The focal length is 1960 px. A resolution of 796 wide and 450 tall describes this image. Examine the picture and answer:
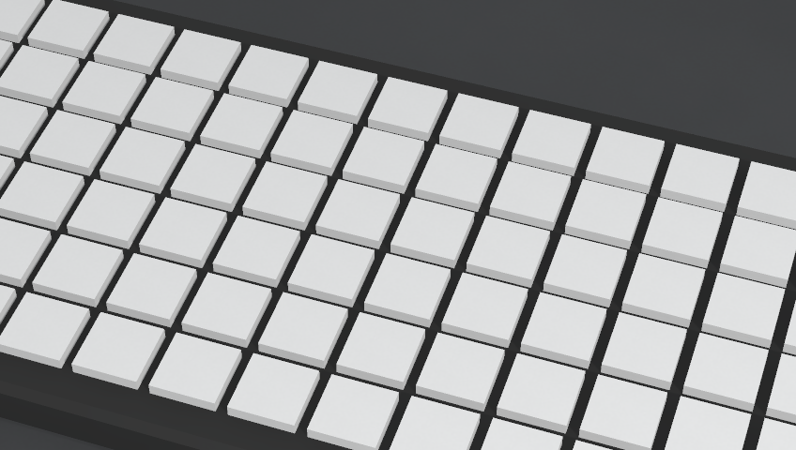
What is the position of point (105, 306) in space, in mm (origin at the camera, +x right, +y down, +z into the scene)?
(-69, 19, 460)

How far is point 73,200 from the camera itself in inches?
18.96

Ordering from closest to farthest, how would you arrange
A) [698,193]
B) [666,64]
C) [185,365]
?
[185,365]
[698,193]
[666,64]

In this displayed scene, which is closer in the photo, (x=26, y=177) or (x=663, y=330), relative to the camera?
(x=663, y=330)

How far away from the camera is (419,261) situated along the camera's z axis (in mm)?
469

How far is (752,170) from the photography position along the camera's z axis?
48.4 cm

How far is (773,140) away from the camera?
514 mm

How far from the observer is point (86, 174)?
0.488 m

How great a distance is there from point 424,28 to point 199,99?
75 mm

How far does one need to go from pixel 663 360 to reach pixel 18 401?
0.481ft

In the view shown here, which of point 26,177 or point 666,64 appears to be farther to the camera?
point 666,64

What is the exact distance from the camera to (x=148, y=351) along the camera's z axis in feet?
1.468

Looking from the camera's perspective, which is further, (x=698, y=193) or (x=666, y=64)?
(x=666, y=64)

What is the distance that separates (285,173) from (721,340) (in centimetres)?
11.4

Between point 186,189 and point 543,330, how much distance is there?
3.79 inches

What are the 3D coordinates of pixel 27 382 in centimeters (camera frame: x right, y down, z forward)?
(-8.4, 3.6, 44.5)

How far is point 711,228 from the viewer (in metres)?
0.471

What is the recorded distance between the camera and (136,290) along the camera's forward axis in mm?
459

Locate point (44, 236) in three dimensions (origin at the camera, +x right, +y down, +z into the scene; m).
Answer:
(-0.085, 0.003, 0.471)

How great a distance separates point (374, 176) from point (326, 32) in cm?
7.4

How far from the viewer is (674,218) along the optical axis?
1.553 feet

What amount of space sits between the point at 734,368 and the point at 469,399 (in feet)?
0.199

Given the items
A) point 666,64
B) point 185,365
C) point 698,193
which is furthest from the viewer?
point 666,64
